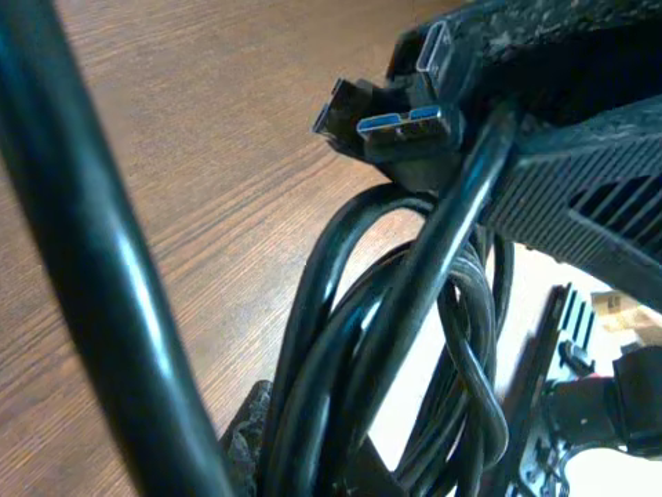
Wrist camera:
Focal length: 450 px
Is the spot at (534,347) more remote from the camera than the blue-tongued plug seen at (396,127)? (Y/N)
Y.
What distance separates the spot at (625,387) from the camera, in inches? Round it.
About 16 in.
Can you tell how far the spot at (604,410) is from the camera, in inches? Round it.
Estimated at 16 in.
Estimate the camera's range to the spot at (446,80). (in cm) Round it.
Somewhere near 10 cm.
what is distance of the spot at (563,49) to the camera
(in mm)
About 104 mm.
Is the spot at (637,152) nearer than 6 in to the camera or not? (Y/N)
Y.
